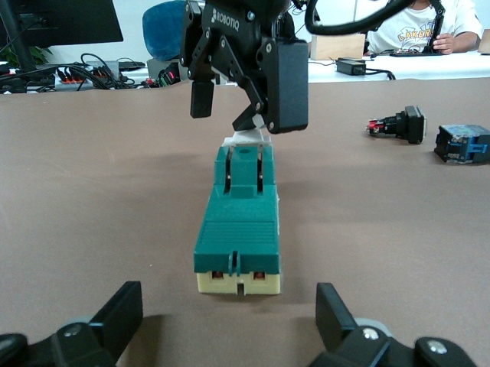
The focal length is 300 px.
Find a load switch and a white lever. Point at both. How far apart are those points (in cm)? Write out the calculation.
Load switch: pixel (236, 229), depth ~ 16.1 cm
White lever: pixel (246, 138), depth ~ 23.7 cm
Difference across the image ~ 6.2 cm
Depth difference = 23.7 - 16.1 = 7.6 cm
Total distance = sqrt(difference across the image**2 + depth difference**2) = sqrt(6.2**2 + 7.6**2) = 9.8 cm
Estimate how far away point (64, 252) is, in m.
0.195
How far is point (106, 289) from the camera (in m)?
0.166
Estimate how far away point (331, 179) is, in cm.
27.6
